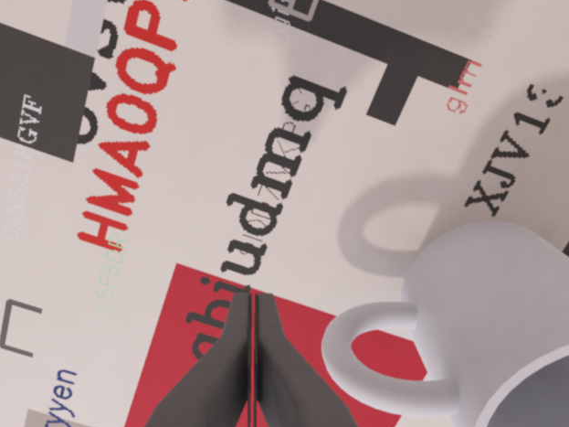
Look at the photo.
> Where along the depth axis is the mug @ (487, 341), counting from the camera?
12.8 centimetres
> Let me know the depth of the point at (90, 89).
16.4 centimetres
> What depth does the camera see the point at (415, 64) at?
16.2 centimetres
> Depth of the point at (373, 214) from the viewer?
18.1 centimetres
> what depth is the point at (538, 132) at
17.0 centimetres
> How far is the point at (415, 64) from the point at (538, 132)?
5.3 centimetres
